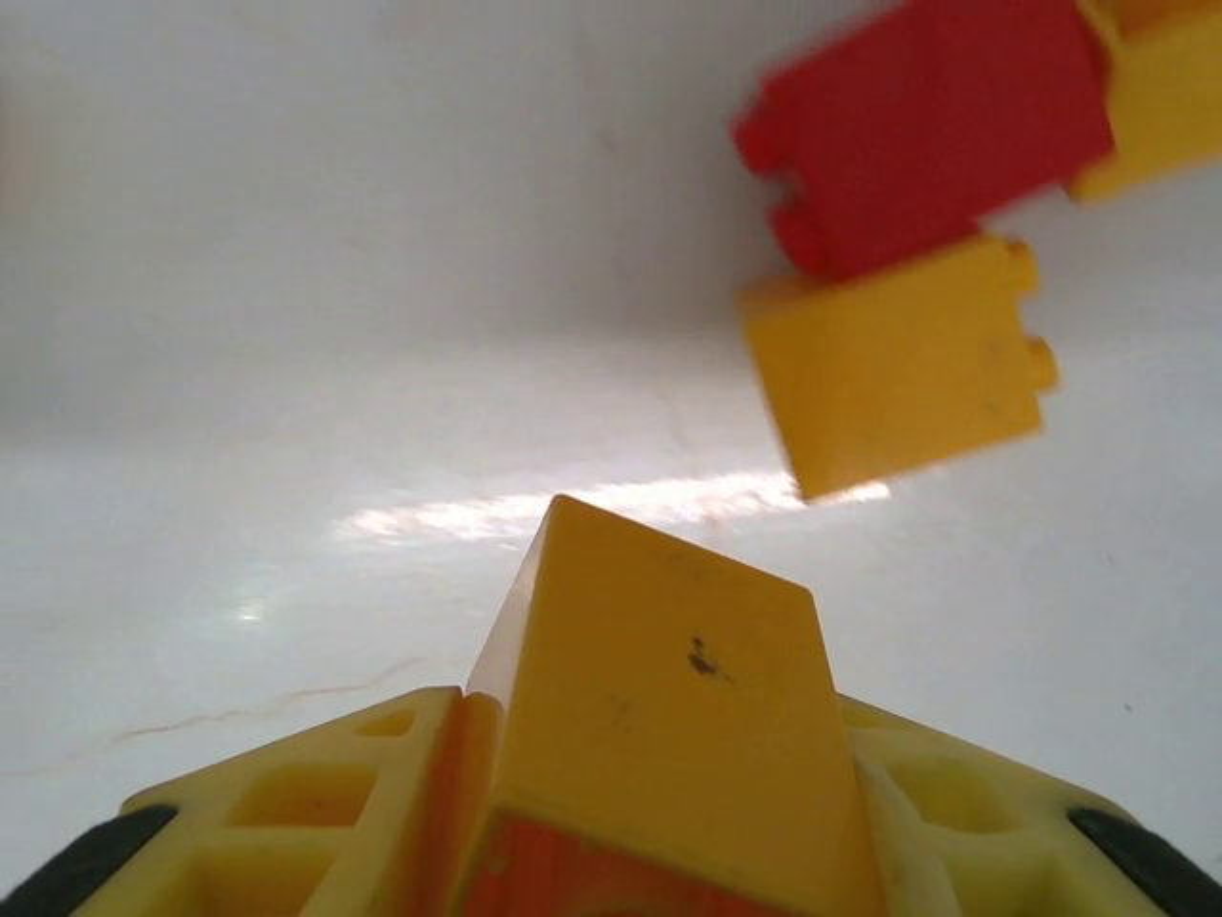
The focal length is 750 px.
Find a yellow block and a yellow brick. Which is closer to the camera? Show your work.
Yellow block: pixel (905, 367), depth ~ 11.2 cm
Yellow brick: pixel (669, 772), depth ~ 6.5 cm
Comparison: 6.5 < 11.2
Closer: yellow brick
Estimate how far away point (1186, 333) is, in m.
0.14
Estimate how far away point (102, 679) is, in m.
0.19
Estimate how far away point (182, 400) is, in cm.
16.2
